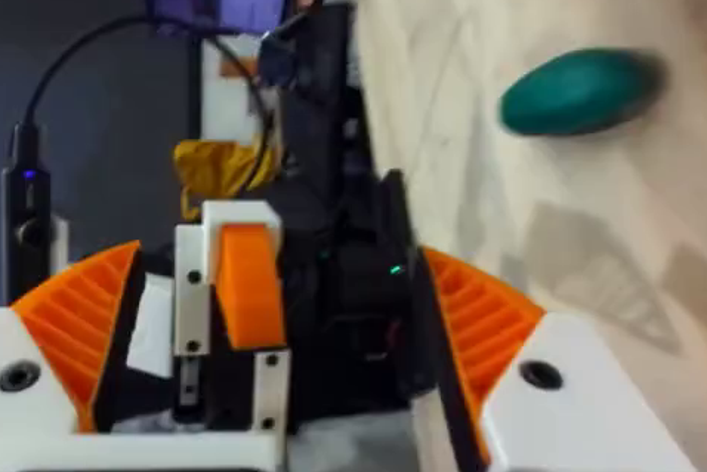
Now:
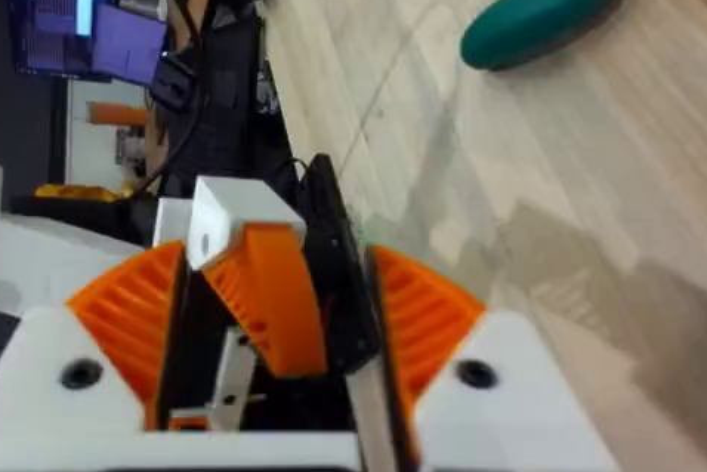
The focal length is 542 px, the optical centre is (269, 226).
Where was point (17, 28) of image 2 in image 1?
out of view
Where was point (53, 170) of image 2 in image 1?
[192, 123]
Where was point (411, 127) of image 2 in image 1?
[470, 165]
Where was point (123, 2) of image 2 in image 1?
out of view
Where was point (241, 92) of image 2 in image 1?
[335, 76]
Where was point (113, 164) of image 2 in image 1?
[244, 117]
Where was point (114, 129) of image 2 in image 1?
[244, 83]
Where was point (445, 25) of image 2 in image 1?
[504, 62]
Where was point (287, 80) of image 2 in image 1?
[373, 76]
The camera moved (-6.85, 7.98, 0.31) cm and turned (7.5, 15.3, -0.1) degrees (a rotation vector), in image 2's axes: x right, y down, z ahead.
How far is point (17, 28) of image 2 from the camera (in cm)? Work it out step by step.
Same point in image 1: out of view, so can't triangulate
Depth ≈ 168.7 cm
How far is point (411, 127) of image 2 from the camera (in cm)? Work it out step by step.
Same point in image 1: (470, 165)
Lens distortion: small
Without the rotation = (470, 165) rotated by (-7.5, -15.3, 0.1) degrees = (316, 238)
Parallax in y = 238 - 127 = 111 px
Pixels from centre = 238 - 226 = 12 px
Depth = (focal length × move down - pixels from centre × move ahead) / parallax = (542 × 7.98 - 12 × 0.31) / 111 = (4325.16 - 3.72) / 111 = 4321.44 / 111 = 38.9 cm
